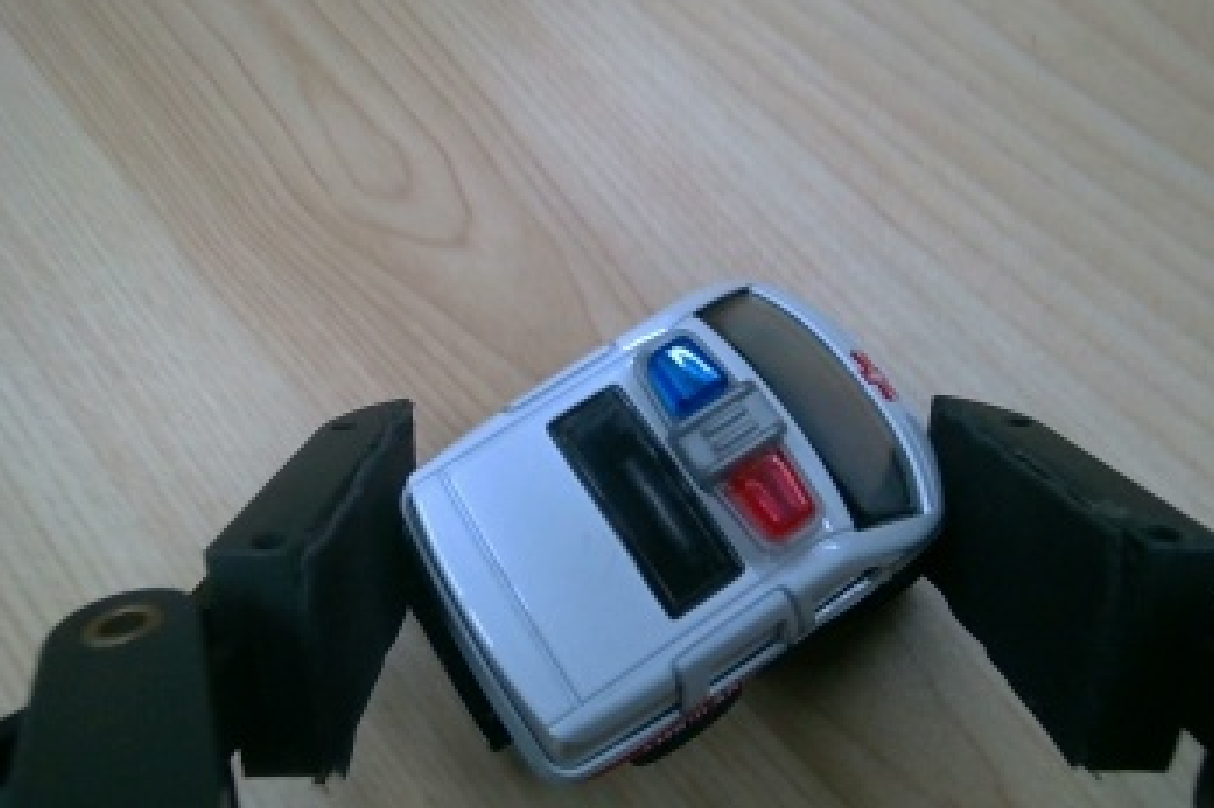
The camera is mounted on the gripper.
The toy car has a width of 2.1 inches.
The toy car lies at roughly 3.3 inches from the camera.
